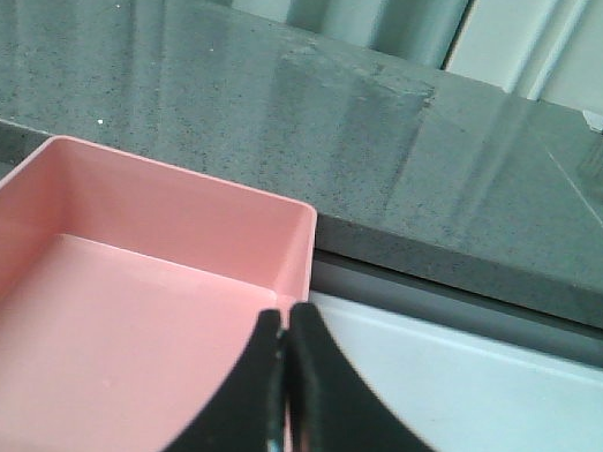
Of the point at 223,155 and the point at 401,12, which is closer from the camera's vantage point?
the point at 223,155

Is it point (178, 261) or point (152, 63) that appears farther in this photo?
point (152, 63)

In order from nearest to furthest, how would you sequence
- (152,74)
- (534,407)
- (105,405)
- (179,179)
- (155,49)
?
(105,405), (179,179), (534,407), (152,74), (155,49)

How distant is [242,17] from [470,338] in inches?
27.75

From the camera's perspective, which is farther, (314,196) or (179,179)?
(314,196)

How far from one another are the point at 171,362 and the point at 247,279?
127 mm

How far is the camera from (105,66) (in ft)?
2.151

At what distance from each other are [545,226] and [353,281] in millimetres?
230

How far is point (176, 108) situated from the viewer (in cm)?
61.8

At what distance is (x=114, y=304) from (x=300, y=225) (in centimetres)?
17.3

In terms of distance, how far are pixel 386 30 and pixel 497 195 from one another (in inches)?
20.95

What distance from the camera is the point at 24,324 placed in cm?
43.5

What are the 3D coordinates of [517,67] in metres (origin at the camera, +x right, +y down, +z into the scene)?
(0.402, -0.297, 1.066)

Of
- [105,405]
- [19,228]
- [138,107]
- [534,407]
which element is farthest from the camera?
[138,107]

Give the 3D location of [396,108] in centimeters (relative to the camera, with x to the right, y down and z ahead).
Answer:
(13.8, -17.1, 82.9)

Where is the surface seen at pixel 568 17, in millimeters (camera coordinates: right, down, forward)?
(473, -369, 1012)

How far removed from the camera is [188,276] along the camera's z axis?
21.07 inches

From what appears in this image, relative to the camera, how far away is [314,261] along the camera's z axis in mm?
562

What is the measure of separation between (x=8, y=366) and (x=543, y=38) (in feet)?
3.305

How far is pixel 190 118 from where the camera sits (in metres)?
0.608

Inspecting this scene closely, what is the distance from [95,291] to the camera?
1.589 ft

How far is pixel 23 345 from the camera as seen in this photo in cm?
42.0

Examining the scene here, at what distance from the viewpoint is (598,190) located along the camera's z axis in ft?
2.549
